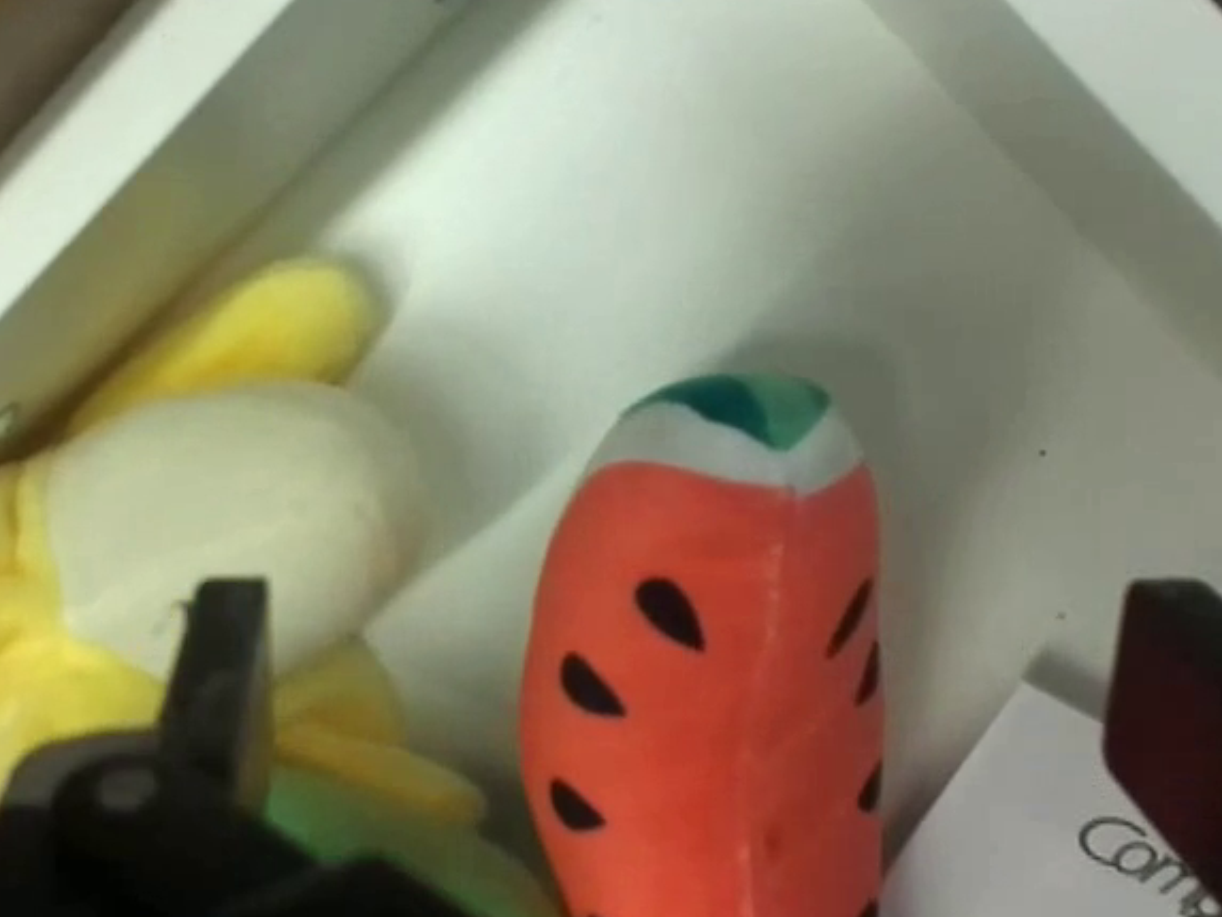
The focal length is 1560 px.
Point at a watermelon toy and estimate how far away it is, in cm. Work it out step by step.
Location: (706, 813)
Endpoints: (521, 687), (882, 679)
Apparent span = sqrt((882 - 521)^2 + (687 - 679)^2) = 361 px
True span ≈ 5.1 cm
Depth = focal length * true span / apparent span = 1560 * 5.1 / 361 = 22.0 cm
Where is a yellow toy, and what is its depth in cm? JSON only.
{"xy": [3, 687], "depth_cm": 23.6}
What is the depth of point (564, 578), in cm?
21.8
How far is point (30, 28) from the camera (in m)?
0.146
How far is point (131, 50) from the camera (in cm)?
16.3
